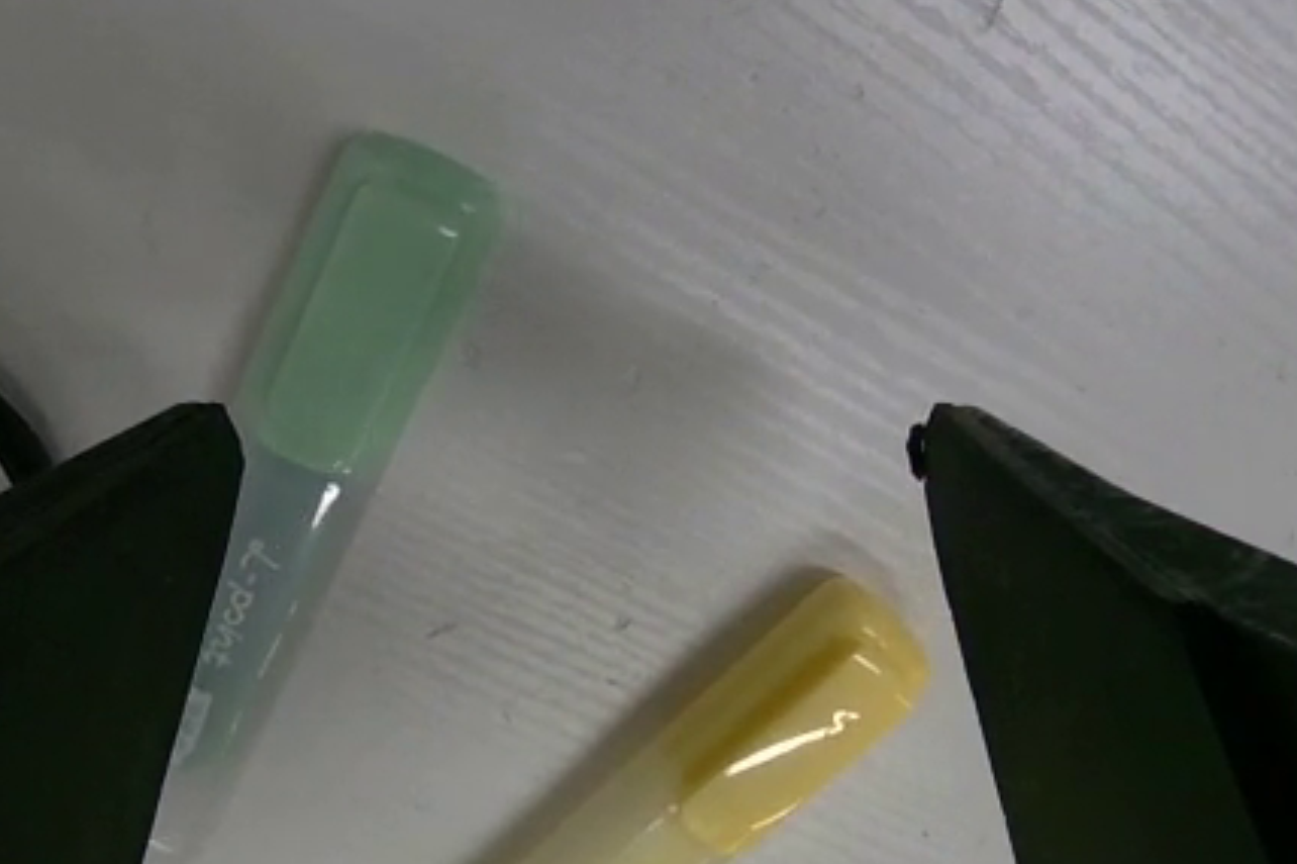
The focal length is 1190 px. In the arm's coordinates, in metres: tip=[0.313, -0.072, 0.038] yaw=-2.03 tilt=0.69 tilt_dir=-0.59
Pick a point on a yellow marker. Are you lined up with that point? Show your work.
Yellow marker: at (834, 677)
Spot straight below the gripper: (564, 366)
Gap right in the image ≈ 0.040 m
Gap up in the image ≈ -0.047 m
Image right, in the arm's axes = (cos(yaw), sin(yaw)) = (cos(-2.03), sin(-2.03)) = (-0.443, -0.896)
Image up, in the arm's axes = (-sin(yaw), cos(yaw)) = (0.896, -0.443)
Move = gap right × image right + gap up × image up = 0.040 × (-0.443, -0.896) + (-0.047) × (0.896, -0.443) = (-0.060, -0.015) m
Target = tip + move = (0.313, -0.072) + (-0.060, -0.015) = (0.253, -0.087) m
Length of the move = √((-0.060)² + (-0.015)²) = 0.062 m
Lined up (within 0.02 m)? 0.062 ≥ 0.02, so no
